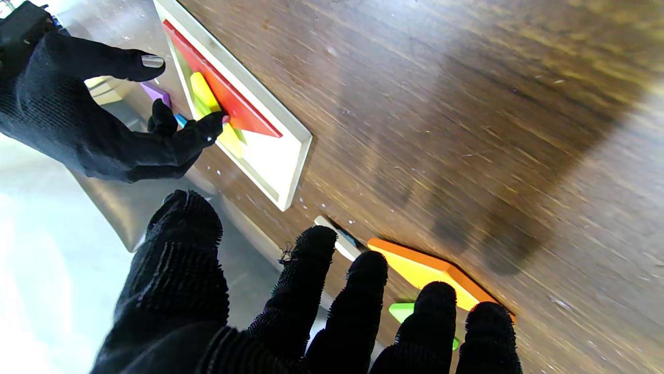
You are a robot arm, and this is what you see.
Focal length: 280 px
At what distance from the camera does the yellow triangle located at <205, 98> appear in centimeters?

Around 25.8cm.

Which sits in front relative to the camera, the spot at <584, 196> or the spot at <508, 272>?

The spot at <584, 196>.

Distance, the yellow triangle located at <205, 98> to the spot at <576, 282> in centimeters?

Around 28.7cm.

